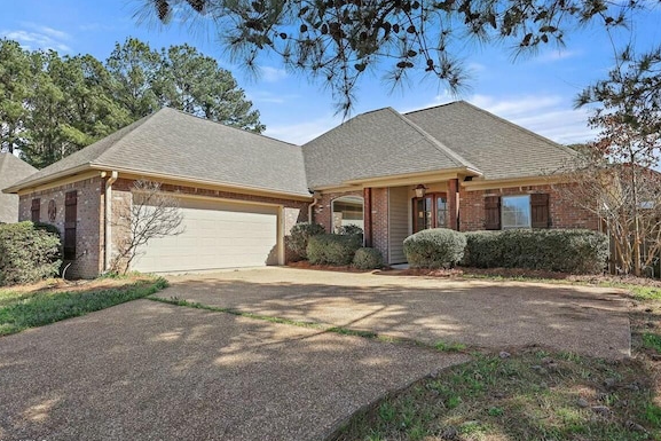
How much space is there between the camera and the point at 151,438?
87.4 inches

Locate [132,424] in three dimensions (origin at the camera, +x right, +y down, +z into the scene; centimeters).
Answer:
(-126, 129, 237)

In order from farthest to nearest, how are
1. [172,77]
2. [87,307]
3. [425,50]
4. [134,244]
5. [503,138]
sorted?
[172,77] > [503,138] > [134,244] > [87,307] > [425,50]

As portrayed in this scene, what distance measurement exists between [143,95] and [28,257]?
899 inches

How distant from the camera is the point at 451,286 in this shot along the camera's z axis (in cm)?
806

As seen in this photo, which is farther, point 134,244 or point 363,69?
point 134,244

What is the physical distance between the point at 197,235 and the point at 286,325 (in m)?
7.20

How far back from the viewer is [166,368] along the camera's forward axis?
10.8 feet

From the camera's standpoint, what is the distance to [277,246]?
13642mm

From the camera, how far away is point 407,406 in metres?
2.55

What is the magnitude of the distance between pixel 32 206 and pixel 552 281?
49.0 feet

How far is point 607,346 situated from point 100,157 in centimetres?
1001

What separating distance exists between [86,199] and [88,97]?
19400 mm

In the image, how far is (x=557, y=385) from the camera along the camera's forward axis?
2852mm

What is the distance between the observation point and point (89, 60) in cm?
2600

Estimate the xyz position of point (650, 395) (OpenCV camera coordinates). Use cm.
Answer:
(219, 121, 271)

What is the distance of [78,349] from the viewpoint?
12.6 feet

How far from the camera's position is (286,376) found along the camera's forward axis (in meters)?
3.07

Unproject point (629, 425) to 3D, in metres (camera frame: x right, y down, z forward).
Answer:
(1.74, 1.20, 2.29)

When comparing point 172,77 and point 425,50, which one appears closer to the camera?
point 425,50

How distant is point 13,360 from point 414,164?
10.5 m

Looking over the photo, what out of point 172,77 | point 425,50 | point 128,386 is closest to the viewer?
point 128,386

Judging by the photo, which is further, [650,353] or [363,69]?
[363,69]
